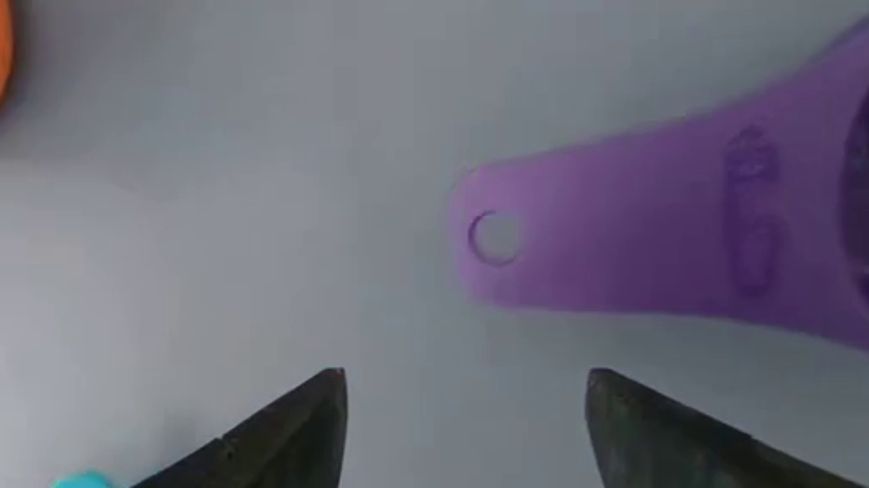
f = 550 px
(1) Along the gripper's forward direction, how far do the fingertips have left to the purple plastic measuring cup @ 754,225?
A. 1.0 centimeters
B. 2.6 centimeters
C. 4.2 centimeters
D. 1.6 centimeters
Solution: B. 2.6 centimeters
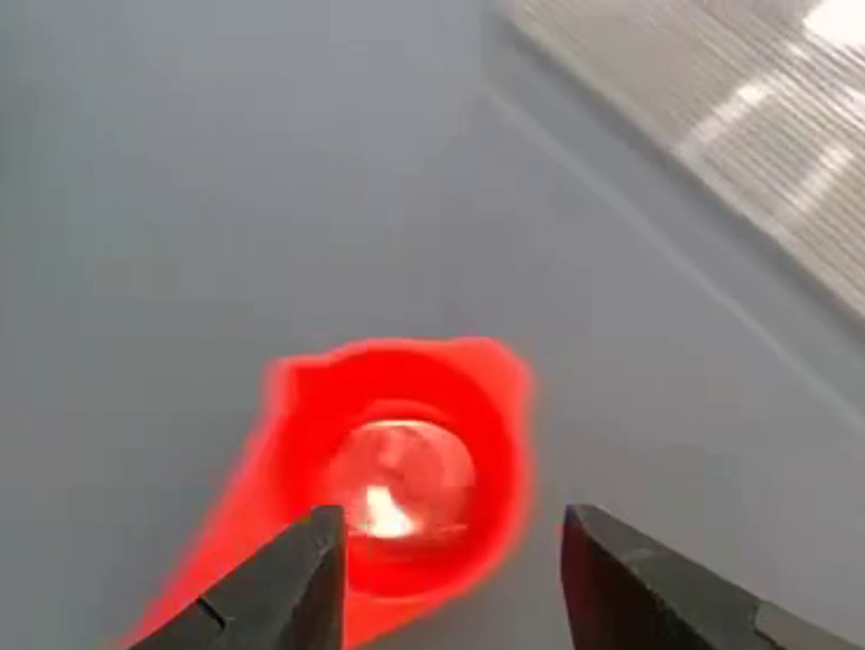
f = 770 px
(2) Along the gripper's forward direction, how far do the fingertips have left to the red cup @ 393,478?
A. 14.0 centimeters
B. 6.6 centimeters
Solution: B. 6.6 centimeters
